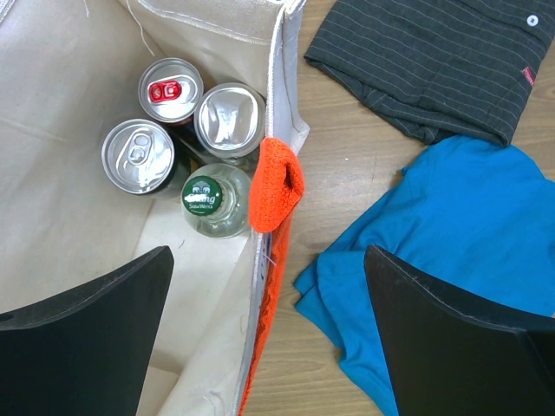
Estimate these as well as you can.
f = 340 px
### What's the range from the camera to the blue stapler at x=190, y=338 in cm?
not in the image

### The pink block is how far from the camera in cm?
pink block not found

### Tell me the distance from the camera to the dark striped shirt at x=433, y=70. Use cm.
37.8 cm

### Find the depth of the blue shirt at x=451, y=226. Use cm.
36.5 cm

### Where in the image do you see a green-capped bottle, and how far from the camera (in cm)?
x=205, y=198, 22.6 cm

